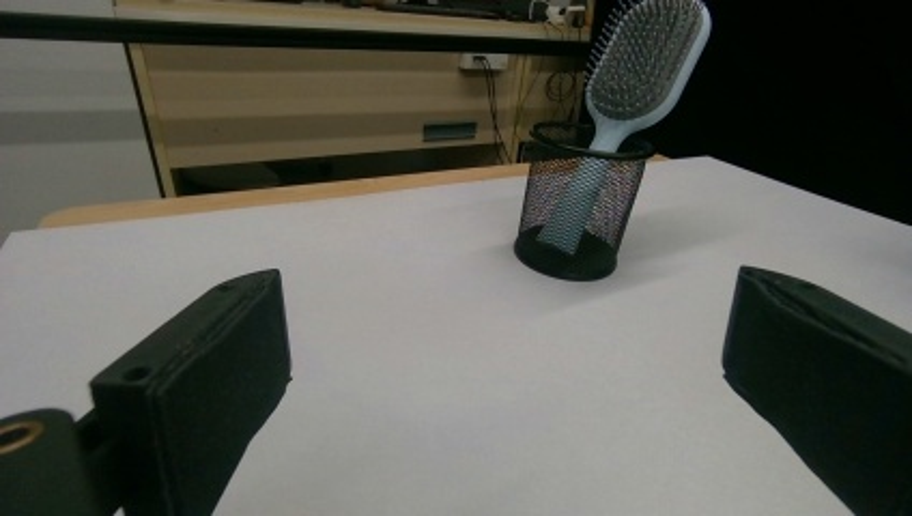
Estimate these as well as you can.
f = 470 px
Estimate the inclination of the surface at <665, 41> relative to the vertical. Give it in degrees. About 33 degrees
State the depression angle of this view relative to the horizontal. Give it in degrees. About 29 degrees
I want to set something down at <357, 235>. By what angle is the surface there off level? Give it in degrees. About 0 degrees
